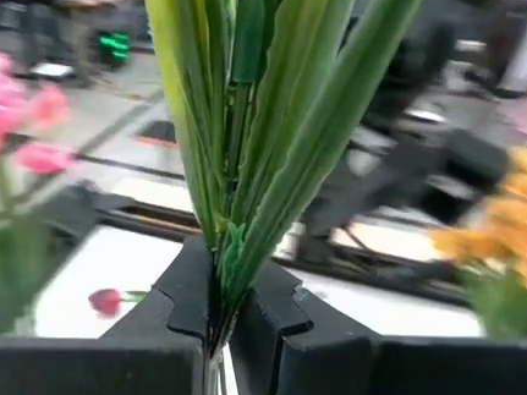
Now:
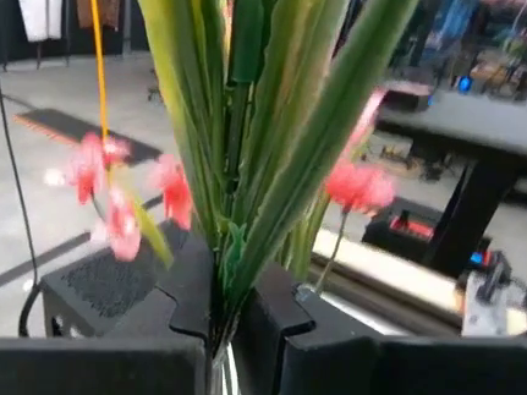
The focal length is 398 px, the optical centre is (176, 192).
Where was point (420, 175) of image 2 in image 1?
hidden
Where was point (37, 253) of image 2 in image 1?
out of view
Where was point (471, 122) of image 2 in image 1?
hidden
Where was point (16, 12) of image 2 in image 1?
out of view
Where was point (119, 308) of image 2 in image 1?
out of view
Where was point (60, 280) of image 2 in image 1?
out of view
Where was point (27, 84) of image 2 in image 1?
out of view
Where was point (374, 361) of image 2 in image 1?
on the gripper
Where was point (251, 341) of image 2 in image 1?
on the gripper
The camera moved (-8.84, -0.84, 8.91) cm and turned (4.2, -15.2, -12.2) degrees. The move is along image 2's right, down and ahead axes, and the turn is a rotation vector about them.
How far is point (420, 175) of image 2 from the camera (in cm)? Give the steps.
In image 1: hidden, so can't triangulate
Depth by eye: about 340.8 cm
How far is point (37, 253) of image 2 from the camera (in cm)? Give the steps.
In image 1: out of view, so can't triangulate
Depth by eye: about 195.6 cm
